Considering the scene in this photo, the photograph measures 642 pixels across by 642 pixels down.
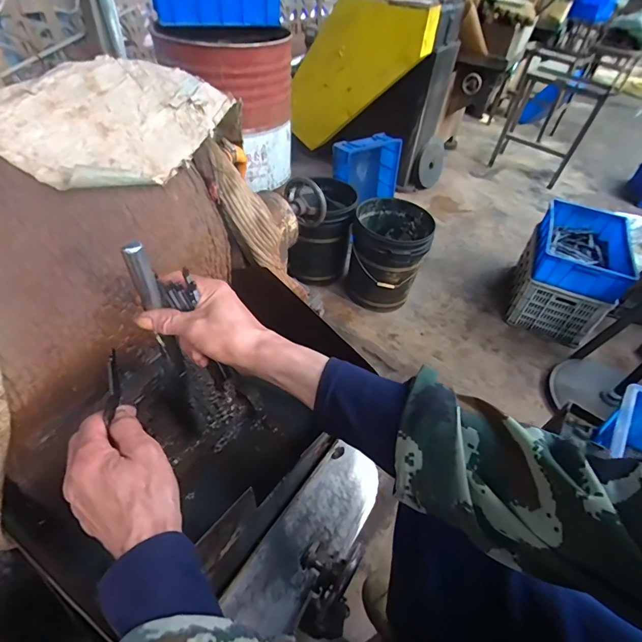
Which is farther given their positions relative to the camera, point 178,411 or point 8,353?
point 178,411

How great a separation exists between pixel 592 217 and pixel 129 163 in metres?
2.089

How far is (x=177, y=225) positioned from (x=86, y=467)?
1.134 ft

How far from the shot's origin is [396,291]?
1835 millimetres

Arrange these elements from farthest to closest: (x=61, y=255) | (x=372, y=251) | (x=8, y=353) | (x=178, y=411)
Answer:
(x=372, y=251) → (x=178, y=411) → (x=61, y=255) → (x=8, y=353)

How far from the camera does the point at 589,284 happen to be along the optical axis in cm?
164.7

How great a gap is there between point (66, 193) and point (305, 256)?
4.989 feet

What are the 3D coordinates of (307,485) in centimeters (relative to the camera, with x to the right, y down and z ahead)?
(-1.9, 22.6, 53.8)

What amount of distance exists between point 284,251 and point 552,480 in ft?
2.114

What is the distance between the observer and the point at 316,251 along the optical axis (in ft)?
6.273

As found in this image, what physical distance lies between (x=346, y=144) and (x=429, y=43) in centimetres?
84.0

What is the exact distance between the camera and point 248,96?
1.647 meters

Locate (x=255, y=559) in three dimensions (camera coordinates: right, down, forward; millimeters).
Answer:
(-78, 286, 470)

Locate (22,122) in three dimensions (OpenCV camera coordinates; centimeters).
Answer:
(-33.2, -22.0, 43.5)

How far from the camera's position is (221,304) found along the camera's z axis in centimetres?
37.6

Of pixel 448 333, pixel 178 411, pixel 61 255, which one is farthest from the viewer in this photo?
pixel 448 333

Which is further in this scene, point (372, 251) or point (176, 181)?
point (372, 251)

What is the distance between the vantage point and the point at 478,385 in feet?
5.537

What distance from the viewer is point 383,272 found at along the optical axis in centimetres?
174.2

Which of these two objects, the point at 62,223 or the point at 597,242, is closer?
the point at 62,223

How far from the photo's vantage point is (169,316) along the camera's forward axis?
1.259 feet

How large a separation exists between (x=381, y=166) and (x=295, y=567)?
7.426 ft

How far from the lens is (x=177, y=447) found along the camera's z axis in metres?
0.538
